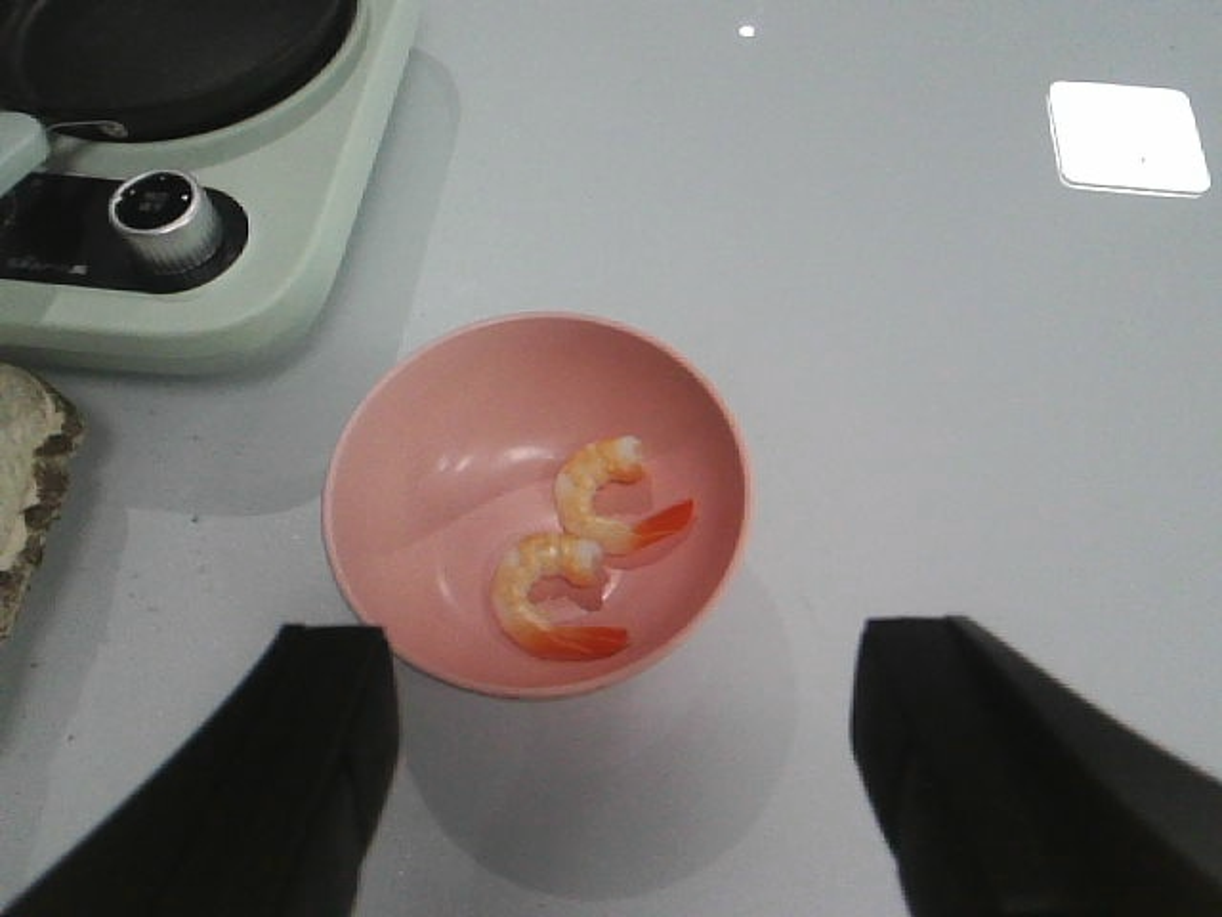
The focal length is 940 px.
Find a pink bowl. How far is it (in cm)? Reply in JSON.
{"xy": [447, 457], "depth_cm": 34.0}
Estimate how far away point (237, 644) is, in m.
0.334
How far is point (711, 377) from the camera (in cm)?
38.8
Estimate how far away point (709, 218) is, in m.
0.430
